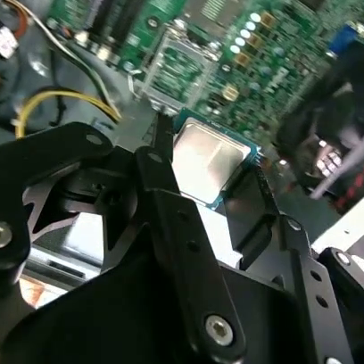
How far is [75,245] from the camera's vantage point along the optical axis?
0.791ft

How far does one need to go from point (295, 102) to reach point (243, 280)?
28.3cm

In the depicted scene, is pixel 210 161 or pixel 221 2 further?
pixel 221 2

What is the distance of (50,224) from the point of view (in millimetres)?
103

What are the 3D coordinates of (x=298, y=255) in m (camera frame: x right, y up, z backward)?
(0.034, -0.021, -0.102)

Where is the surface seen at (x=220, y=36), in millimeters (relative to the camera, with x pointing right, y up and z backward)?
(33, 124, -302)

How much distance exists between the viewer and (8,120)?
0.348 m

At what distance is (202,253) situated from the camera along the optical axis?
0.267ft

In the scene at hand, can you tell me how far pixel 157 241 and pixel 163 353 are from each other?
0.086 ft

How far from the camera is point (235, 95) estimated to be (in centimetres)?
32.7

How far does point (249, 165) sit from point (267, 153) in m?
0.193

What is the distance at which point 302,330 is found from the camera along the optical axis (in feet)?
0.252

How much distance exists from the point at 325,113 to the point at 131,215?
0.641 ft

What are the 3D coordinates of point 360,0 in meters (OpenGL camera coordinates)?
(0.147, 0.150, -0.289)

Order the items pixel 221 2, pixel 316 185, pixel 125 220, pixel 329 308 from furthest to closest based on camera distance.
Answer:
pixel 221 2 → pixel 316 185 → pixel 125 220 → pixel 329 308

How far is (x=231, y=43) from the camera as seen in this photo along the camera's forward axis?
1.004ft

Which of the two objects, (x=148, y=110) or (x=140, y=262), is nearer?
(x=140, y=262)

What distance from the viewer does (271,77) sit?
32.3cm

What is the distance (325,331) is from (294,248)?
0.103ft

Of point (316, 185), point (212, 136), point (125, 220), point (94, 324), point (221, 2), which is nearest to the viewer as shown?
point (94, 324)

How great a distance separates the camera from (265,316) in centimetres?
8.1

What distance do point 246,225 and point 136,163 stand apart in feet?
0.176

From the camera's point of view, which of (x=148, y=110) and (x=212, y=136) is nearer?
(x=212, y=136)
